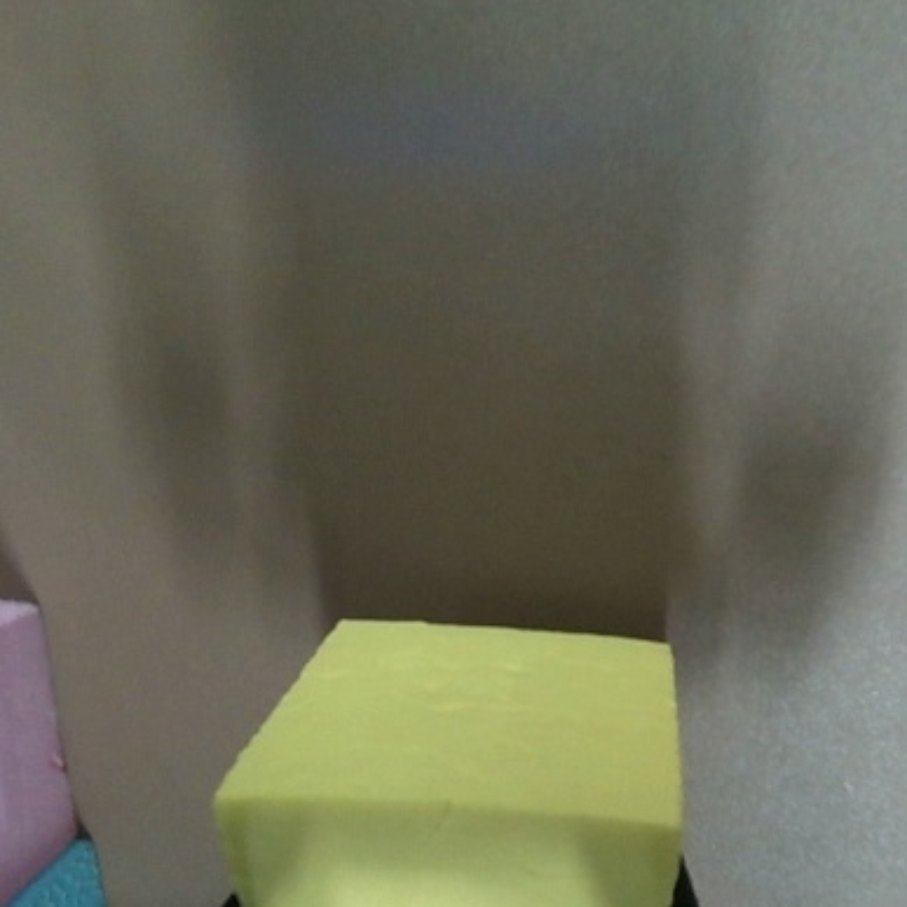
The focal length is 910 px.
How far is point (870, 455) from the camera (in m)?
0.158
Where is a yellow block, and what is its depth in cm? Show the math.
Pixel: (448, 816)
Endpoints: (233, 871), (676, 871)
Apparent size = 676 - 233 = 443 px
Real size ≈ 6.0 cm
Depth = focal length × real size / apparent size = 910 × 6.0 / 443 = 12.3 cm
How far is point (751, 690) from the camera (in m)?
0.176
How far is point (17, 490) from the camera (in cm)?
19.8
